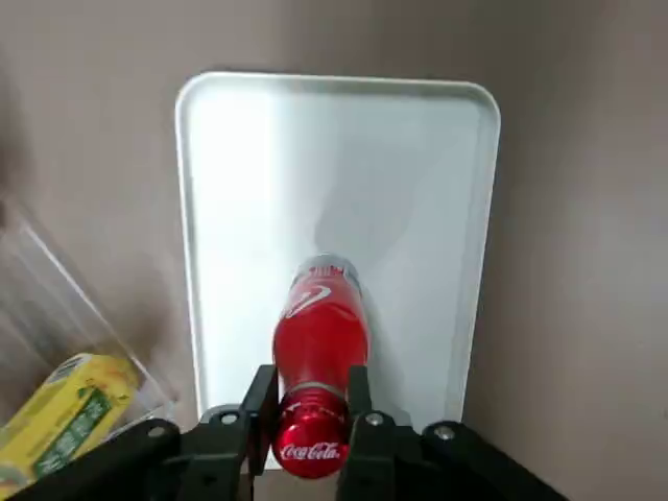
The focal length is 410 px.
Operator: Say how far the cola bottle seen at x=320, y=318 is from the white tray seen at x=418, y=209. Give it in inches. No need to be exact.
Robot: 8 in
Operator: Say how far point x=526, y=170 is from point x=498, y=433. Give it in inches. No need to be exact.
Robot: 11 in
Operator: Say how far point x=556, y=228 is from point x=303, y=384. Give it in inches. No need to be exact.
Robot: 13 in
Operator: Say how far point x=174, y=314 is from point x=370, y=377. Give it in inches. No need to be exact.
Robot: 8 in
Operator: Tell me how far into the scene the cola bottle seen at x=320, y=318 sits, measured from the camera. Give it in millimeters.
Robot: 206 mm
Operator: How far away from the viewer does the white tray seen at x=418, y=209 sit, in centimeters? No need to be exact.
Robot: 37 cm
